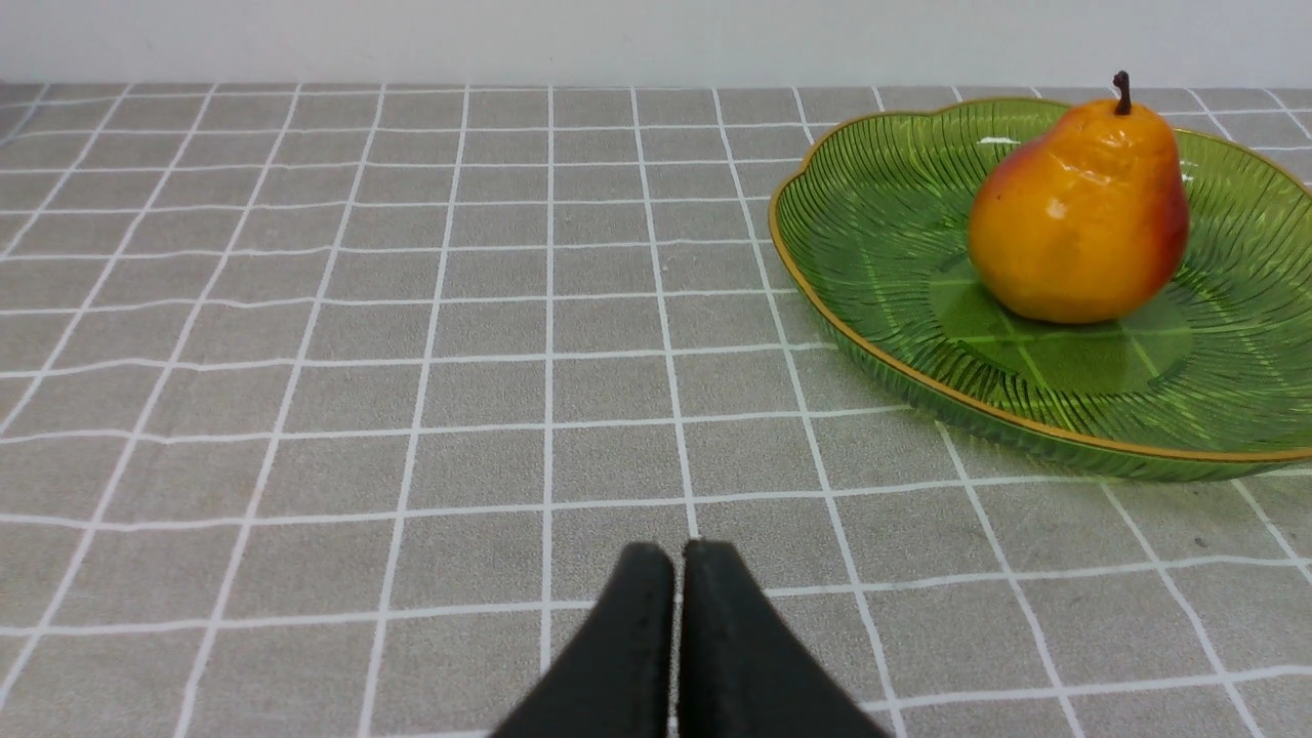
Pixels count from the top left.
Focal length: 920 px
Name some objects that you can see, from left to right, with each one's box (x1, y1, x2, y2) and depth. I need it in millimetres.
green plate: [769, 98, 1312, 481], 361 mm
orange pear: [968, 71, 1189, 324], 332 mm

